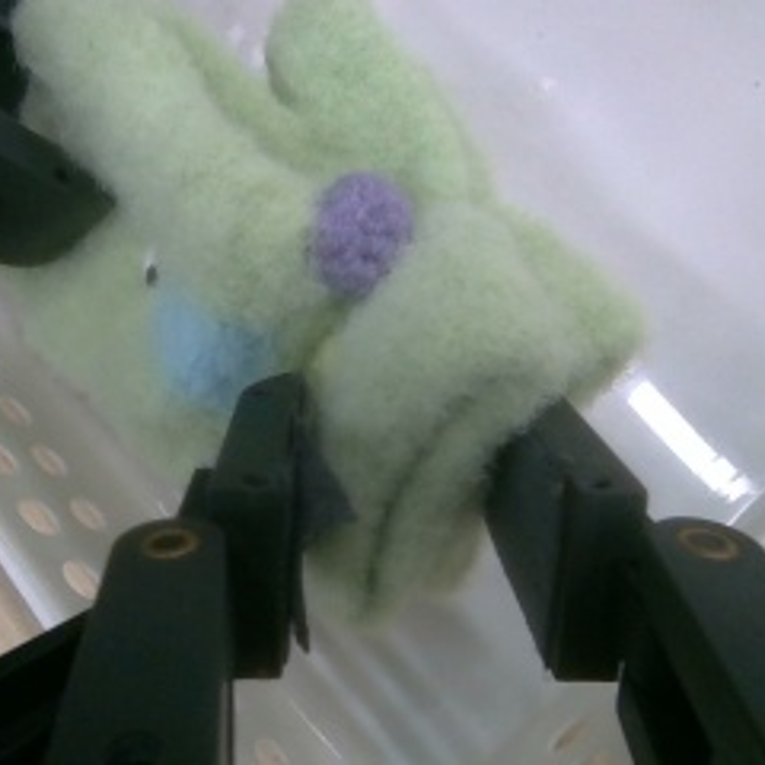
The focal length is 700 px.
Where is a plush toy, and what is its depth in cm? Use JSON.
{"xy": [313, 247], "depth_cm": 8.5}
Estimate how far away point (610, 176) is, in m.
0.155
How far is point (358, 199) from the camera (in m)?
0.086
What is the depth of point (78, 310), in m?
0.118
